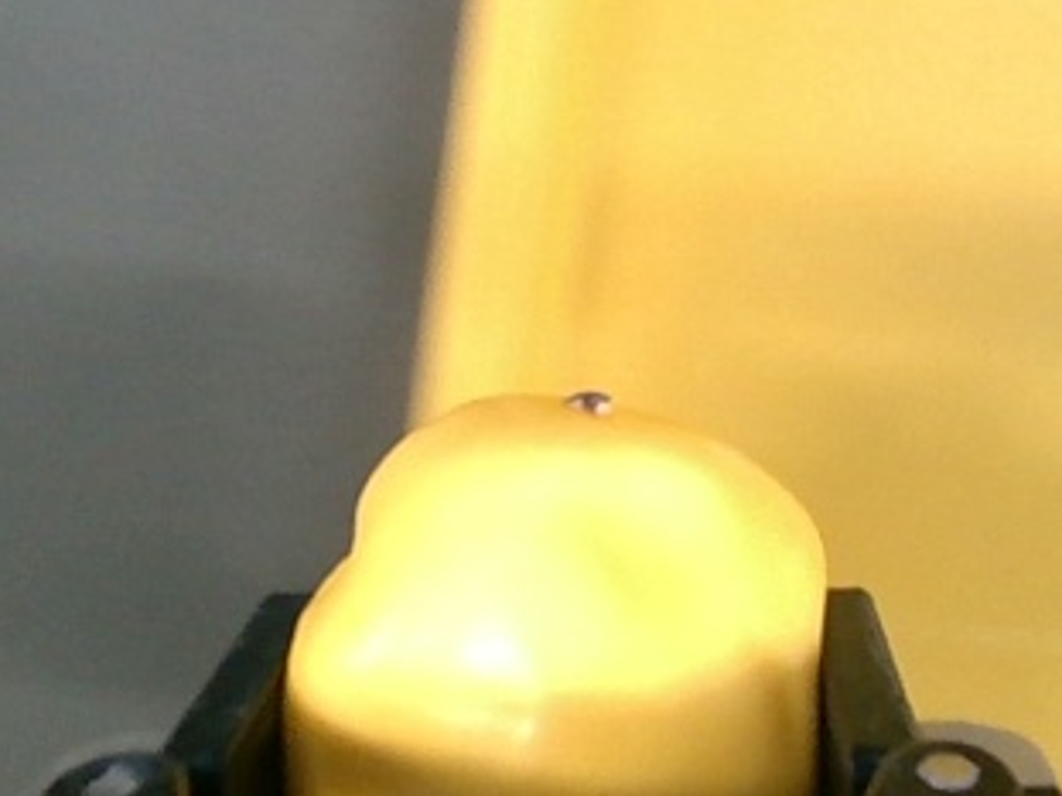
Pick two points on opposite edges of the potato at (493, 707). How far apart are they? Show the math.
Actual span ≈ 5.4 cm
Edges: (285, 707), (814, 707)
Span in pixels = 814 - 285 = 529 px
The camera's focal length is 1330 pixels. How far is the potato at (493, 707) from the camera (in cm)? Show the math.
Depth = focal length · actual span / span in pixels = 1330 · 5.4 / 529 = 13.6 cm
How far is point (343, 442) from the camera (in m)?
0.281
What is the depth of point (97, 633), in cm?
28.8
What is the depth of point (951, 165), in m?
0.270
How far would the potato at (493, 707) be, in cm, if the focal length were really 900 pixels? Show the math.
Depth = focal length · actual span / span in pixels = 900 · 5.4 / 529 = 9.2 cm
